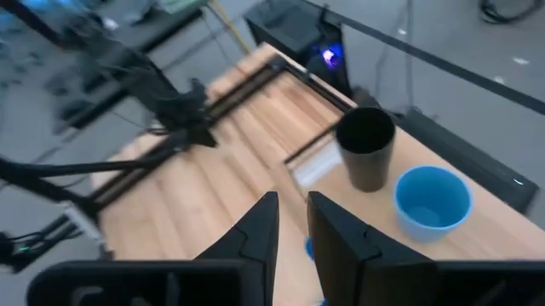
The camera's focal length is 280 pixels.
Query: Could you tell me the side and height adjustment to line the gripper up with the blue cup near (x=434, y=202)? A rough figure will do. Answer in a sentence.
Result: Before approaching the blue cup near (x=434, y=202), the arm must first move 21 cm right and 14 cm down.
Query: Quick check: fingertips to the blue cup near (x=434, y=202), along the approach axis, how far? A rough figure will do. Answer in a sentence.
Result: Along the gripper's pointing direction, the blue cup near (x=434, y=202) lies ahead of the fingertips by 23 cm.
